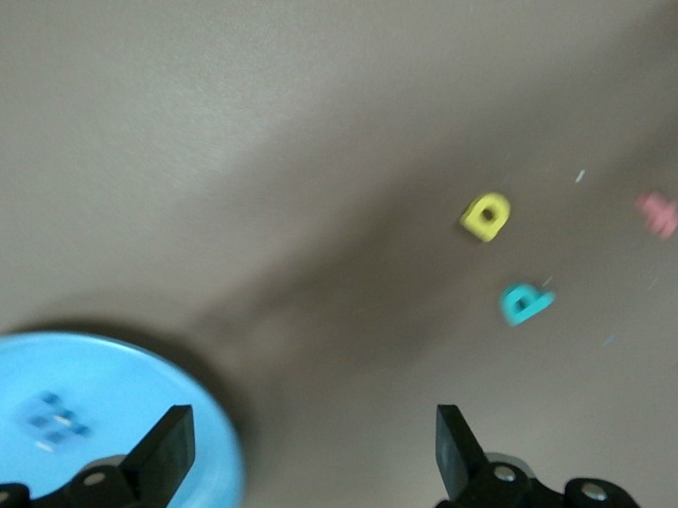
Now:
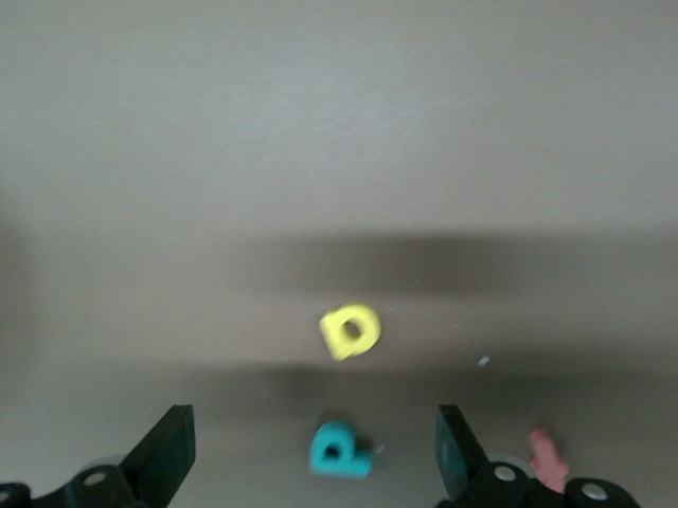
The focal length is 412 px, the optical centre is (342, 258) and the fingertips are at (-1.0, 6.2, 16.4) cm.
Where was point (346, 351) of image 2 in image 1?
[494, 230]
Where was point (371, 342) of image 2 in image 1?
[507, 213]
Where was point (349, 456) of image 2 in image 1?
[534, 299]
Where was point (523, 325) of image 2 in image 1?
[594, 131]
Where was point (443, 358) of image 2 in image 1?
[555, 190]
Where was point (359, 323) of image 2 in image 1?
[490, 207]
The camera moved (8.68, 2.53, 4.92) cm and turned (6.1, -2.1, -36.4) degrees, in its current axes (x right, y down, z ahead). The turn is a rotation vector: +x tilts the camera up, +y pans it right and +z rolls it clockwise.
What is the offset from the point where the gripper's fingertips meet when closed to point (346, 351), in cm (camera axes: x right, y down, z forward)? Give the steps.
In image 1: (494, 230)
Lens distortion: small
With the camera's turn undone = (494, 230) rotated by (-6.1, 2.1, 36.4) degrees = (485, 374)
Shift in x = 485 - 346 = 139 px
Pixels from centre = 485 - 342 = 143 px
Depth = (focal length * move right - pixels from centre * move ahead) / shift = (412 * 8.68 - 143 * 4.92) / 139 = (3576.16 - 703.56) / 139 = 2872.6 / 139 = 20.7 cm
Right of the camera = (x - centre x) * depth / focal length = (346 - 342) * 20.7 / 412 = 0.2 cm
Down from the camera = (y - centre y) * depth / focal length = (351 - 258) * 20.7 / 412 = 4.7 cm
Offset = (right, down, depth) - fingertips = (0.2, 4.7, 20.7) - (-1.0, 6.2, 16.4) = (1.2, -1.5, 4.3) cm
Would the fingertips close on that exact spot? no
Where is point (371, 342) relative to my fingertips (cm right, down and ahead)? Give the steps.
In image 1: (507, 213)
Lens distortion: small
With the camera's turn undone = (507, 213) rotated by (-6.1, 2.1, 36.4) degrees = (506, 367)
Shift in x = 506 - 371 = 135 px
Pixels from centre = 506 - 342 = 164 px
Depth = (focal length * move right - pixels from centre * move ahead) / shift = (412 * 8.68 - 164 * 4.92) / 135 = (3576.16 - 806.88) / 135 = 2769.28 / 135 = 20.5 cm
Right of the camera = (x - centre x) * depth / focal length = (371 - 342) * 20.5 / 412 = 1.4 cm
Down from the camera = (y - centre y) * depth / focal length = (342 - 258) * 20.5 / 412 = 4.2 cm
Offset = (right, down, depth) - fingertips = (1.4, 4.2, 20.5) - (-1.0, 6.2, 16.4) = (2.4, -2.0, 4.1) cm
Would the fingertips close on that exact spot? no
